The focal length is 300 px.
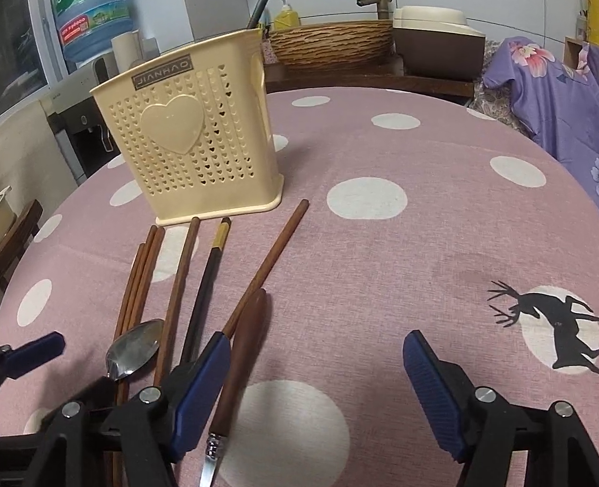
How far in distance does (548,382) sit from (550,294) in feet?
0.219

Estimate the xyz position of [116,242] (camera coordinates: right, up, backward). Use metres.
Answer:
(-0.198, 0.003, -0.279)

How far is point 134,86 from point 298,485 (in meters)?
0.276

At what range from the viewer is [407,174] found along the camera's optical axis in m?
0.276

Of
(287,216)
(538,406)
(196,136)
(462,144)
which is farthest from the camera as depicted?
(462,144)

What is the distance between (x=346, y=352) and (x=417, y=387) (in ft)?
0.212

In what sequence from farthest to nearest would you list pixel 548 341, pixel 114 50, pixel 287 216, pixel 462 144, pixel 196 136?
pixel 114 50, pixel 462 144, pixel 287 216, pixel 196 136, pixel 548 341

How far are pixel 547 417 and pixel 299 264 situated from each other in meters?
0.177

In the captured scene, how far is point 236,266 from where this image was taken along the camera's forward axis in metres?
0.219

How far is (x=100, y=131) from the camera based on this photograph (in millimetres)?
775

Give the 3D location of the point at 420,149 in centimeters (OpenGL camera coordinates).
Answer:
(13.8, 11.1, -31.3)

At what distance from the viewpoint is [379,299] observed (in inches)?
6.96

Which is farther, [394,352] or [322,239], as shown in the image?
[322,239]

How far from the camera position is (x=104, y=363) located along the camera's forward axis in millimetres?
169

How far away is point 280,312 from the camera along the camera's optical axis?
18.2 cm

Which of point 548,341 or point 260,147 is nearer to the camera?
point 548,341

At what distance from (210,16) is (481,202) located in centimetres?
103.9

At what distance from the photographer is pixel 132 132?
21.1 centimetres

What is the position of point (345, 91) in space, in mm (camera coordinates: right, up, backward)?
(89, 303, -535)

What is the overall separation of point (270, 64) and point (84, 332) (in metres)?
1.086

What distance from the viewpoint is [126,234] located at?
286mm

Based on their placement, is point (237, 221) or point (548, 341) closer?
point (548, 341)

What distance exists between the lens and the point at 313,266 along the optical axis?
207 millimetres
